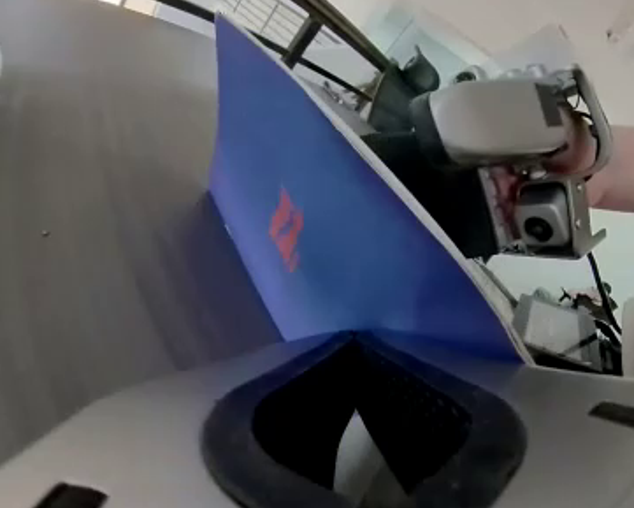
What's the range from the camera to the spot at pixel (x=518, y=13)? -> approx. 181.1 cm
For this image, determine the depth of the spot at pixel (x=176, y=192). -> approx. 21.6 cm
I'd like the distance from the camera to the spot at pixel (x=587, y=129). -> approx. 9.1 cm
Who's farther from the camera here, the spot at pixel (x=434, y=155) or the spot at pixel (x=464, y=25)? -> the spot at pixel (x=464, y=25)
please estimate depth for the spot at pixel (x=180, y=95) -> approx. 29.9 cm
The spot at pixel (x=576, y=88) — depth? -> approx. 8.5 cm
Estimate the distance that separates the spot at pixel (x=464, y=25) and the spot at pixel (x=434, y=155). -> approx. 405.1 cm
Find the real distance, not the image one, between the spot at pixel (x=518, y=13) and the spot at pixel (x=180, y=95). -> approx. 407.1 cm
